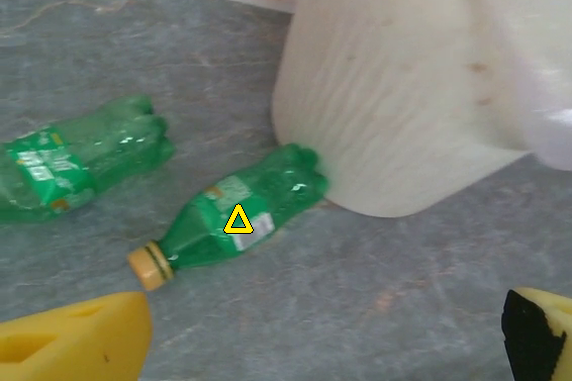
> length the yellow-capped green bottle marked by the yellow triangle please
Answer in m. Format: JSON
{"answer_m": 0.156}
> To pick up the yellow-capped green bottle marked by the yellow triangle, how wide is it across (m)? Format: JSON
{"answer_m": 0.054}
